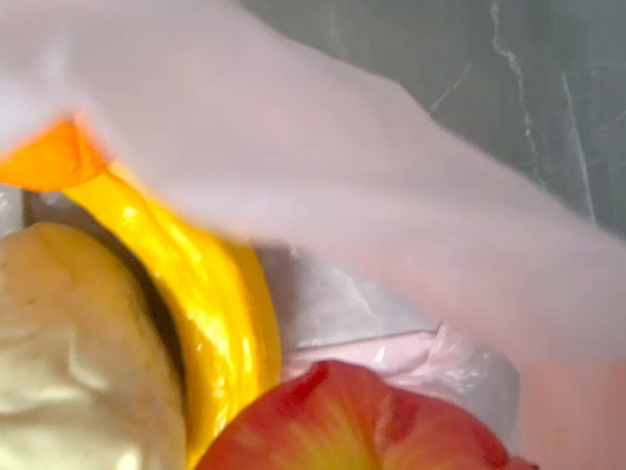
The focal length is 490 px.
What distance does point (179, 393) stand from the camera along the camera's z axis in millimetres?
144

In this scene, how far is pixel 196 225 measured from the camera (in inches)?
5.65

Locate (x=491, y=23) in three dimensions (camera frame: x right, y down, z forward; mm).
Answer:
(63, -69, 164)

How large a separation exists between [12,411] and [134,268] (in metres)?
0.05

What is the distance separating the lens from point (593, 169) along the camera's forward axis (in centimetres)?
17.4

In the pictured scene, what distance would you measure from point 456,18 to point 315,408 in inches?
5.37

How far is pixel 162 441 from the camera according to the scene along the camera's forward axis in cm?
12.9

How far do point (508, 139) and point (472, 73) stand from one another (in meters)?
0.03

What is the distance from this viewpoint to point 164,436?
0.426 ft

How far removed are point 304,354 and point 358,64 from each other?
96 mm

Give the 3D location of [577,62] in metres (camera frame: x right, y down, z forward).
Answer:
(0.096, -0.058, 0.167)

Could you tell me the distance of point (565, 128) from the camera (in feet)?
0.56

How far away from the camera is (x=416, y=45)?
0.16m

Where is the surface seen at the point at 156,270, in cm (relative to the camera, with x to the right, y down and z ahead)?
(-4.2, 0.9, 14.3)

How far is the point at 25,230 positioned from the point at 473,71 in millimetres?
149

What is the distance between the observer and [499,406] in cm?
18.4

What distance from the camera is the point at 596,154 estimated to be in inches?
6.81

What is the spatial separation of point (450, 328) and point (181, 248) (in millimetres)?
99
